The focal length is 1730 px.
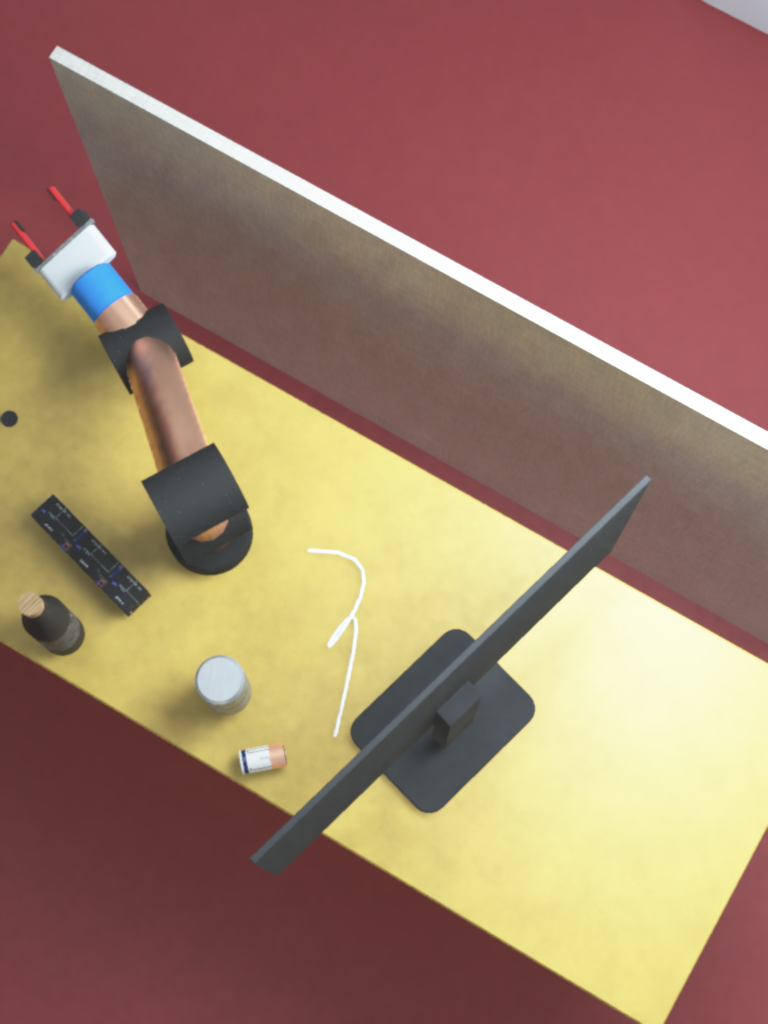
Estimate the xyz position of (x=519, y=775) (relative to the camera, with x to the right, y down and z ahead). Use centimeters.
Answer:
(18.6, 36.1, 236.8)

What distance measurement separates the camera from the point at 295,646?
2413mm

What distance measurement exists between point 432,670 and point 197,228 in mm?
823

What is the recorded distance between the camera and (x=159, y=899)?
2989mm

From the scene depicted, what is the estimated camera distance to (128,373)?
2326 mm

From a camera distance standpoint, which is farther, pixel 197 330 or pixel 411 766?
pixel 197 330

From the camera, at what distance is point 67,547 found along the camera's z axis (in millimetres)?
2410

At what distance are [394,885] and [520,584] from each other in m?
0.801

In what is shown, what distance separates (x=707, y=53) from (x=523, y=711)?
159.2 cm

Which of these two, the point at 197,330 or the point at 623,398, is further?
the point at 197,330

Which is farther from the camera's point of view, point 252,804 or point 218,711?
point 252,804

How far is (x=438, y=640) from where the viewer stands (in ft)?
7.885

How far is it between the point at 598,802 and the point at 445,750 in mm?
220

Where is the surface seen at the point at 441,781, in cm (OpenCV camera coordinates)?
(7.8, 36.8, 235.7)

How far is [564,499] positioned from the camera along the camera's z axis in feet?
9.732

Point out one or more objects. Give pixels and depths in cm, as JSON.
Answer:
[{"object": "bottle", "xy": [51, 623], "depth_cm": 225.6}]

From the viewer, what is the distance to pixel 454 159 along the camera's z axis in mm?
3317

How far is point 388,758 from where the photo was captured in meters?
2.124
